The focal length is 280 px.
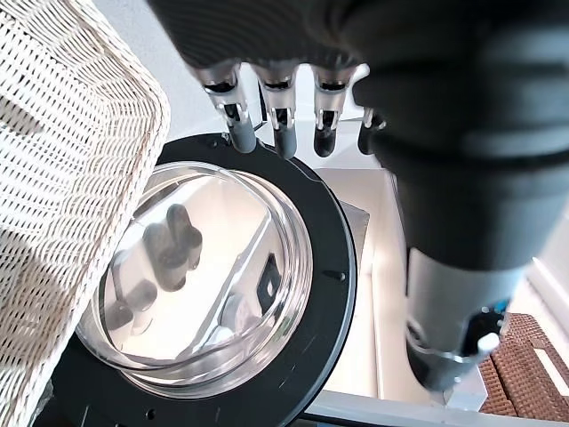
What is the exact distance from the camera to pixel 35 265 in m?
0.27

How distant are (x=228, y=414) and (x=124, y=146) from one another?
31.1 centimetres

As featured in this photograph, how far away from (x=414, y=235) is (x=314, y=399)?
324 mm

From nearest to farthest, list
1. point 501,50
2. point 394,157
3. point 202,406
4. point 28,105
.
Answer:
1. point 501,50
2. point 394,157
3. point 28,105
4. point 202,406

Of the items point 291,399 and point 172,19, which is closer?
point 172,19

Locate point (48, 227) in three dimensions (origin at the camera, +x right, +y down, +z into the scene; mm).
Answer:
(-241, -3, 280)

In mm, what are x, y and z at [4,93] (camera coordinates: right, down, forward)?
(-234, -112, 226)

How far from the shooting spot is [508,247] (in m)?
0.06

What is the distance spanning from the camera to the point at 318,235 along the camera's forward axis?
361mm

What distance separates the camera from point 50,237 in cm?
27.7

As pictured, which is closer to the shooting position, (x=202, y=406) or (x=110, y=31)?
(x=110, y=31)

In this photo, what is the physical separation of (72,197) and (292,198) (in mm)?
247

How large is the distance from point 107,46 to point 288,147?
0.21m

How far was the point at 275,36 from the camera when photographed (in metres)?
0.07

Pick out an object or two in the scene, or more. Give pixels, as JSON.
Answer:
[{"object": "open door", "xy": [196, 268]}, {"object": "basket", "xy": [61, 178]}]

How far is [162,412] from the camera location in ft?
0.99

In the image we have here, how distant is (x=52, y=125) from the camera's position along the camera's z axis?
26.5 centimetres

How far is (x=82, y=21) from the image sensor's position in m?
0.23
